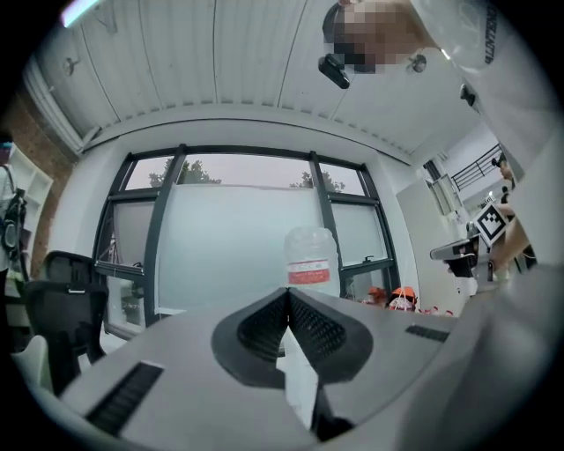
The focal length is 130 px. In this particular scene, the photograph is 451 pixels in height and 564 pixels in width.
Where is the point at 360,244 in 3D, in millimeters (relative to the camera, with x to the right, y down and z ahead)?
(886, 240, 1401)

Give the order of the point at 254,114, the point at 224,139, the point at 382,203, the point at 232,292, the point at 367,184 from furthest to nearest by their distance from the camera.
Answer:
1. the point at 367,184
2. the point at 382,203
3. the point at 224,139
4. the point at 254,114
5. the point at 232,292

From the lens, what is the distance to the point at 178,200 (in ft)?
3.845

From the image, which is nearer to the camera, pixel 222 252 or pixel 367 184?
pixel 222 252

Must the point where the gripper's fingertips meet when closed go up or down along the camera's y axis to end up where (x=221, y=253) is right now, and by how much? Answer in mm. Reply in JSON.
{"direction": "down", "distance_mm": 210}

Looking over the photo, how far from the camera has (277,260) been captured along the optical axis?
1181 millimetres

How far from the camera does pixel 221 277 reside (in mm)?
1041

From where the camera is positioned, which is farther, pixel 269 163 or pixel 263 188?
pixel 269 163

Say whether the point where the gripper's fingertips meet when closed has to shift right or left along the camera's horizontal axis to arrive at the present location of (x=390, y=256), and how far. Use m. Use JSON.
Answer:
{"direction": "right", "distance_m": 1.304}

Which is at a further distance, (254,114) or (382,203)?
(382,203)

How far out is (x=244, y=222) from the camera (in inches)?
48.77

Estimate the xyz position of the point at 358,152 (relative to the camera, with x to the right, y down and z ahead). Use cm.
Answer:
(110.1, -104.8, 169.0)

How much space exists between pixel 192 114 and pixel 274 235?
1658mm

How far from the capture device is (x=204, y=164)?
4.628 feet

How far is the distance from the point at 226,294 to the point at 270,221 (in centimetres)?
77.4

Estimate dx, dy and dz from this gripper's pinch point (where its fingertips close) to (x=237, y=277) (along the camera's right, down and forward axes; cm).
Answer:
(-40.4, 40.7, 95.9)

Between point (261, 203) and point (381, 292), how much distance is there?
1852 millimetres

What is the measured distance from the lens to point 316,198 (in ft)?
4.899

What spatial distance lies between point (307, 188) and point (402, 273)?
5.037 feet

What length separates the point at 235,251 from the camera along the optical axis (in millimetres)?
1136

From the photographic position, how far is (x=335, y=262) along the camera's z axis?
0.602m

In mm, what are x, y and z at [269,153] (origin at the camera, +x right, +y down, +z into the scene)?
(-184, -895, 1587)

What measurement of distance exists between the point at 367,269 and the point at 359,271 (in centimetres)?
12.2

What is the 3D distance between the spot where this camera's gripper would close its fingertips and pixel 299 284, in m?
0.504

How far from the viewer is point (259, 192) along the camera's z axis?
1.377 meters

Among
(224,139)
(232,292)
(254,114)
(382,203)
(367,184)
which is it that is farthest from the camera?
(367,184)

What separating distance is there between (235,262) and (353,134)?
2.138 m
